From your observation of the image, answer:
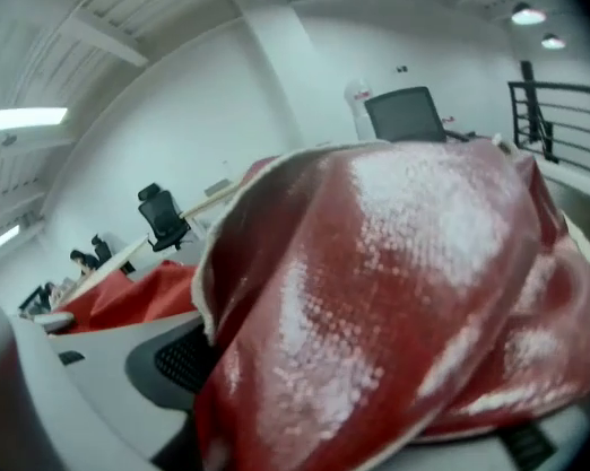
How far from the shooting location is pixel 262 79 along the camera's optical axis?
1533 millimetres

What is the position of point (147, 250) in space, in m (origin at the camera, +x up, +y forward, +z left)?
(-0.285, 2.341, 2.573)

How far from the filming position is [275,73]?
4.652 feet

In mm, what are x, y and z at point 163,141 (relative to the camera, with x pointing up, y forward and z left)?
(1217, 1620, 1661)

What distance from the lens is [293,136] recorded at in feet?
6.322

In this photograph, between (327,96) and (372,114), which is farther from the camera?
(327,96)

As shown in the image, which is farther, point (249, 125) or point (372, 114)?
point (249, 125)

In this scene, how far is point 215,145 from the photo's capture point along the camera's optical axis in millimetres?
1802

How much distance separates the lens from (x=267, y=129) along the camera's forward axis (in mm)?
1837

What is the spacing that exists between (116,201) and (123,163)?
66.2cm

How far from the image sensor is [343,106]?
1.795 m

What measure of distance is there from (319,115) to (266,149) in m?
0.748

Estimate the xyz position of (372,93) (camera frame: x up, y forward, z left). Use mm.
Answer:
(1630, 1572, -956)

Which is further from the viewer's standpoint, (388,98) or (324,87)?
(324,87)

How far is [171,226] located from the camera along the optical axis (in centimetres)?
196.5

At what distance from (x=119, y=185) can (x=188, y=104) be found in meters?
1.624

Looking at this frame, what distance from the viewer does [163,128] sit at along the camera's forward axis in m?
1.540

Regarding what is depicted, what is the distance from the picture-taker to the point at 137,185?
1782 mm

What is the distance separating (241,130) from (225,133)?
0.201 metres

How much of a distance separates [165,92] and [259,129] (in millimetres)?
1328

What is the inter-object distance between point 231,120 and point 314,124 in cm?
99.4
